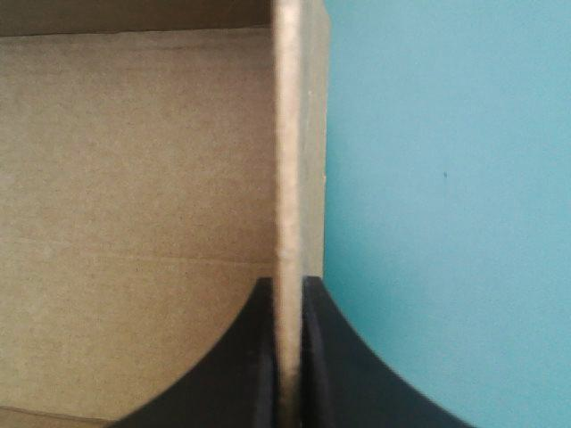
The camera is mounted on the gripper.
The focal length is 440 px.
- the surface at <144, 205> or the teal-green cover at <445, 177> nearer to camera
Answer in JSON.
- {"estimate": "surface at <144, 205>"}
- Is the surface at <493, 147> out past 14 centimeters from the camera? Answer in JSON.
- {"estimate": true}
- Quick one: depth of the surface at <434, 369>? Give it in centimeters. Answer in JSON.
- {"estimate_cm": 23.7}
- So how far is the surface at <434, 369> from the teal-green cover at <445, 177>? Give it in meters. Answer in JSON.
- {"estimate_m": 0.103}
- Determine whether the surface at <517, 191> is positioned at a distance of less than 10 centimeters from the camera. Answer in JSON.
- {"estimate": false}
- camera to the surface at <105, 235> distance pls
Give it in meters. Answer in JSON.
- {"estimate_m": 0.178}
